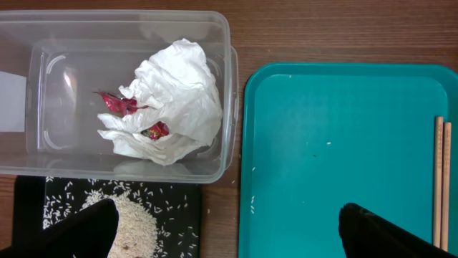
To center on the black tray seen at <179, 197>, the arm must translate left.
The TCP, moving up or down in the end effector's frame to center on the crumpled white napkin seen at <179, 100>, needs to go 3.2cm down.
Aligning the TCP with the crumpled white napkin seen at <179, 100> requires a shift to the left.
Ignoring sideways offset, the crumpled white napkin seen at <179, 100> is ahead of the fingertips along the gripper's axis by 23.4cm.
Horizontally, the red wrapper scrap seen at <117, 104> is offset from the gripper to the left.
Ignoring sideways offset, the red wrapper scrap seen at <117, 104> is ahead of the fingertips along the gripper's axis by 22.8cm.
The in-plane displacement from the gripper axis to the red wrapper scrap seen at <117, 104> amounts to 15.2cm left and 3.5cm down.
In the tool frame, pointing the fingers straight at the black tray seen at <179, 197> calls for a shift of 7.5cm left and 17.1cm down.
